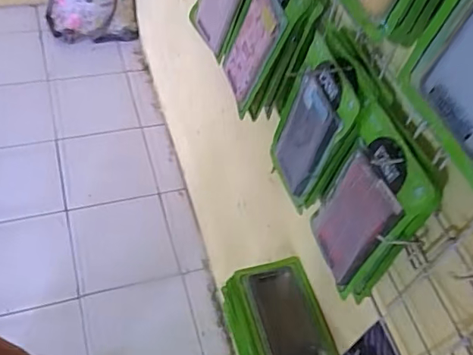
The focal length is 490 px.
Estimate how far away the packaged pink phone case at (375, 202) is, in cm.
50.9
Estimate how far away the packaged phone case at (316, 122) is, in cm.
58.3
